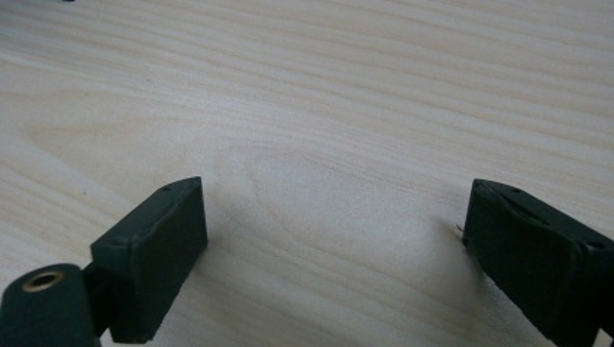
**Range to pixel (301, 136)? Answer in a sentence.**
The camera sees pixel (301, 136) at a depth of 12.1 cm.

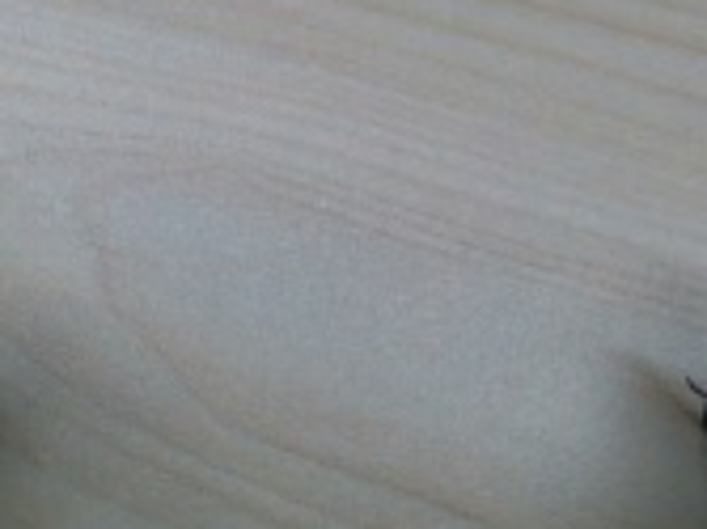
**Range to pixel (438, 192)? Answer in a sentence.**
The camera sees pixel (438, 192) at a depth of 11.7 cm.

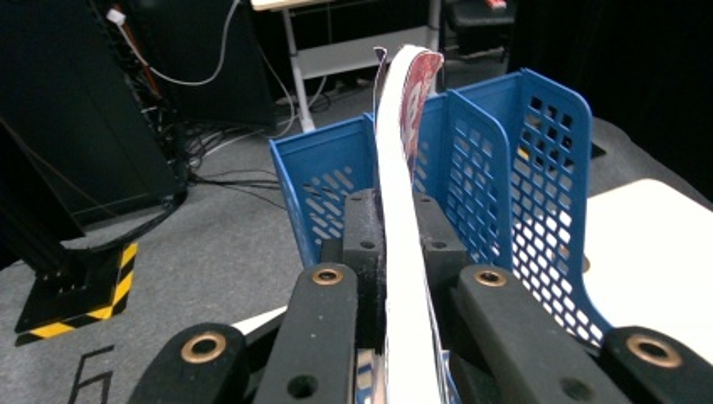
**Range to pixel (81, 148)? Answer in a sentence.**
The camera sees pixel (81, 148) at a depth of 134.3 cm.

